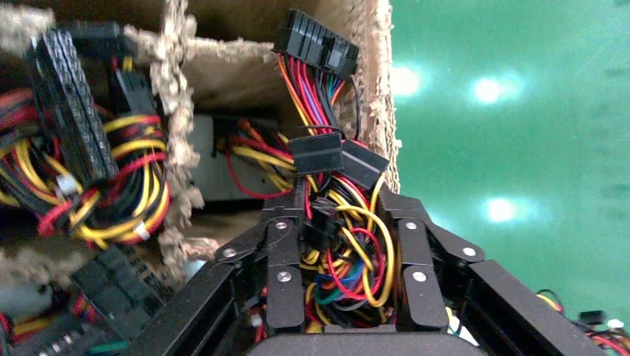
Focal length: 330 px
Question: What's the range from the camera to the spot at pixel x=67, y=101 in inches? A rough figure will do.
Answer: About 5 inches

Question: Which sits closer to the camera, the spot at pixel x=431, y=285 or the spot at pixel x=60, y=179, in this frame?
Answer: The spot at pixel x=431, y=285

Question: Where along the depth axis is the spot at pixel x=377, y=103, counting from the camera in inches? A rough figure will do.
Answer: About 7 inches

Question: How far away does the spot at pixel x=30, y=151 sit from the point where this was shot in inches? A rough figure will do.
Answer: About 5 inches

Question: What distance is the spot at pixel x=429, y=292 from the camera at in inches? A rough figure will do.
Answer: About 3 inches

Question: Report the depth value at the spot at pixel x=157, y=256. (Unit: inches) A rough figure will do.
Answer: About 6 inches

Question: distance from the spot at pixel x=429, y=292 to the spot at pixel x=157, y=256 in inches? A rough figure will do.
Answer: About 5 inches

